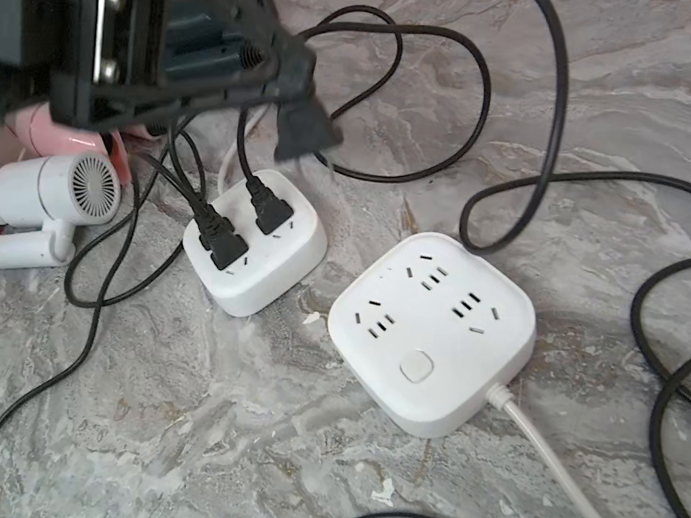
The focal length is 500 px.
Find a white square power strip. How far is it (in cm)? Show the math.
Position in the image: (430, 321)
Endpoints: (368, 391), (496, 269)
Span in the image = √((496 − 368)² + (391 − 269)²) = 177 px
Real span ≈ 10.0 cm
Distance from the camera = focal length × real span ÷ span in the image = 500 × 10.0 ÷ 177 = 28.2 cm
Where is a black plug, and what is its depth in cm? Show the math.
Position in the image: (272, 210)
Endpoints: (246, 184), (282, 225)
Span in the image = √((282 − 246)² + (225 − 184)²) = 55 px
Real span ≈ 3.9 cm
Distance from the camera = focal length × real span ÷ span in the image = 500 × 3.9 ÷ 55 = 35.5 cm
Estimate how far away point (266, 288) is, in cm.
35.7
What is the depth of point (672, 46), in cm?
36.5
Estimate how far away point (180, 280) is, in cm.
42.3
